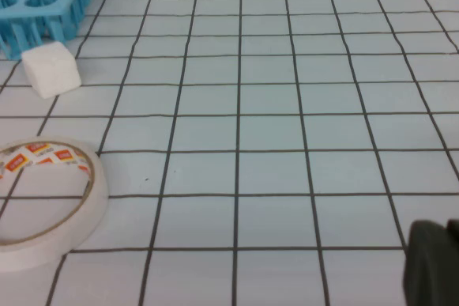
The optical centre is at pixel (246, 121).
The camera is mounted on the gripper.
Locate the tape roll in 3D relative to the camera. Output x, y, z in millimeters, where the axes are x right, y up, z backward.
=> (-110, -66, -248)
